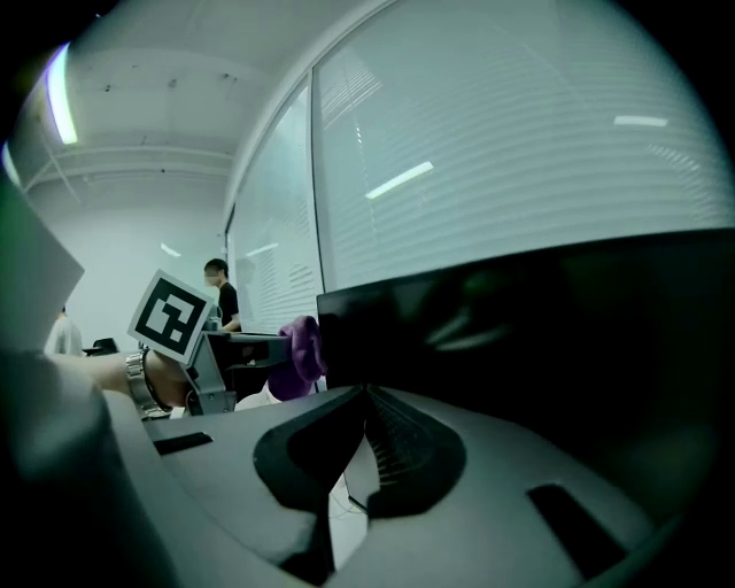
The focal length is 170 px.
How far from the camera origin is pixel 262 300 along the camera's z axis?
2.626 ft

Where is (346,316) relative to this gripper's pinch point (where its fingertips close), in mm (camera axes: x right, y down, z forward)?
(-14, -34, 65)

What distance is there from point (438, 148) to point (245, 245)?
47.86 inches

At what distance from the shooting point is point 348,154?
1.167 feet

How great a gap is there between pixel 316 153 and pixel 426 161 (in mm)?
390

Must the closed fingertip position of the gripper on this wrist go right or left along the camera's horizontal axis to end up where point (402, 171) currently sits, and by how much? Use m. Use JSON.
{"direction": "right", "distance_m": 0.071}

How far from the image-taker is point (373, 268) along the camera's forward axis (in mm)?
340

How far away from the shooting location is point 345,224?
0.381 metres

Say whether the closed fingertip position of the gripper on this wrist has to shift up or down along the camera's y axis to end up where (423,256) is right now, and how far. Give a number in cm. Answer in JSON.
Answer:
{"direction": "up", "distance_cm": 11.9}

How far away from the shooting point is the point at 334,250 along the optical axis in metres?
0.412

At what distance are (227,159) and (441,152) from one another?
3054 mm

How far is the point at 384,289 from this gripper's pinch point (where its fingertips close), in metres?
0.071

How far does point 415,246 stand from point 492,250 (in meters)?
0.119

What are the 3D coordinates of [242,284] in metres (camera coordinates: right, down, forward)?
(-0.898, -0.093, 1.097)

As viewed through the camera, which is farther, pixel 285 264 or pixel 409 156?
pixel 285 264

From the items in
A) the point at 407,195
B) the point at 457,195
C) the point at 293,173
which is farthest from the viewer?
the point at 293,173

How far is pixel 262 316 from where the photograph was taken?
0.821 m

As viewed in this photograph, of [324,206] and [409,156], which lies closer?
[409,156]

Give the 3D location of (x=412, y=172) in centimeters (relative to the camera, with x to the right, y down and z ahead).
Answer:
(8.0, -21.9, 26.3)

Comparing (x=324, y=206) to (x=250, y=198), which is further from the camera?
(x=250, y=198)

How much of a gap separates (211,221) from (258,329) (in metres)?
2.042

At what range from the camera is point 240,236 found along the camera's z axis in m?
1.089

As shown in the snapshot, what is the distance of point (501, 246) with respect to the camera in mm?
195

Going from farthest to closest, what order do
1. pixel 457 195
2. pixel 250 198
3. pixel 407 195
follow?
pixel 250 198 → pixel 407 195 → pixel 457 195

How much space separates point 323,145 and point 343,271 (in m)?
0.404

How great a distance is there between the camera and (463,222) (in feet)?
0.736

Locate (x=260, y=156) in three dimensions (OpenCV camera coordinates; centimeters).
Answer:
(-69.1, -90.5, 83.2)
